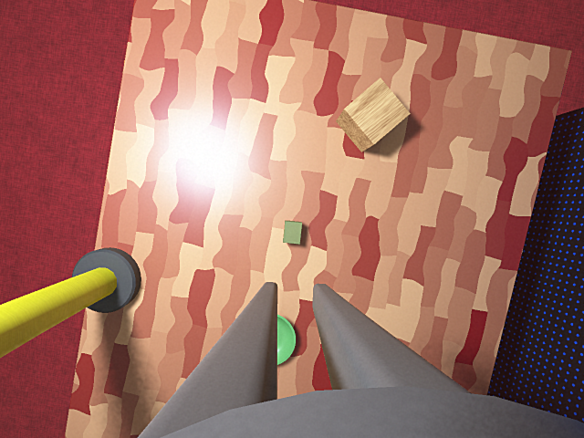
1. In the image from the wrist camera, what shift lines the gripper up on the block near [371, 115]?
Right: 4.1 inches, up: 5.6 inches
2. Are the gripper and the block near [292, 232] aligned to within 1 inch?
Yes
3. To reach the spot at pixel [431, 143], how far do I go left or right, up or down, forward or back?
Right: 8.0 inches, up: 4.7 inches, forward: 11.0 inches
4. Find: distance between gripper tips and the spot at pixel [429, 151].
14.2 inches
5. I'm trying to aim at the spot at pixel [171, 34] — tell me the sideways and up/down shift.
Left: 6.2 inches, up: 10.6 inches
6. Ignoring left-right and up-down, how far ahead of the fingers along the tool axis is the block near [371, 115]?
8.8 inches
